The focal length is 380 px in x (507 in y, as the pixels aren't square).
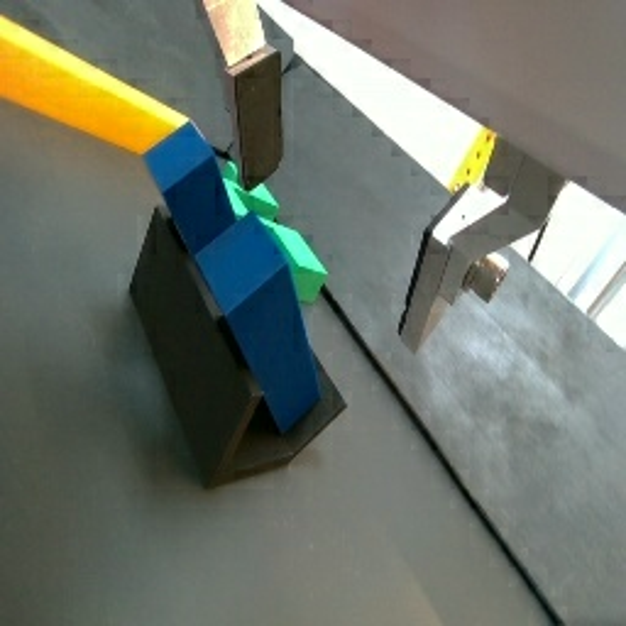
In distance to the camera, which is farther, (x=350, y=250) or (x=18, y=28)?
(x=350, y=250)

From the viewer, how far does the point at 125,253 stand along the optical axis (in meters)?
0.271

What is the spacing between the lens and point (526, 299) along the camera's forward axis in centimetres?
40.2

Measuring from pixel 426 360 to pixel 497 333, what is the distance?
0.253 ft

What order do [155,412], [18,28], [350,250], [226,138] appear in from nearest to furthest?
[155,412], [18,28], [350,250], [226,138]

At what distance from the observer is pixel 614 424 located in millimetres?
336

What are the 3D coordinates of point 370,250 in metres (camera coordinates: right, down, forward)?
(0.076, -0.058, 0.453)

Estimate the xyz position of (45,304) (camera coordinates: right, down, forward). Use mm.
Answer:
(-136, -4, 198)

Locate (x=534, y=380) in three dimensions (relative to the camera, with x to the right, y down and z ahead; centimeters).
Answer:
(21.7, 4.6, 36.1)

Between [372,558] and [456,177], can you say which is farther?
[456,177]

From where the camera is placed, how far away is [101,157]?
341mm

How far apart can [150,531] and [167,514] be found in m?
0.010

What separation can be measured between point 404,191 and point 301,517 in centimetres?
36.9

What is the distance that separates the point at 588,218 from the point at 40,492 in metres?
0.548

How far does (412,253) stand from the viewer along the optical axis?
444mm

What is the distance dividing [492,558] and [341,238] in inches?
11.52

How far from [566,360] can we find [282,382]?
0.313m

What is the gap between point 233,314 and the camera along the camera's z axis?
0.492 feet

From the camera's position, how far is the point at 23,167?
263 mm

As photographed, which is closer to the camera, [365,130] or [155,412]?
[155,412]

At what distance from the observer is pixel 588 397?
13.73 inches

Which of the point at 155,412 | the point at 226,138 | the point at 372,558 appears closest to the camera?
the point at 155,412

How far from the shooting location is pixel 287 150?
0.551 metres
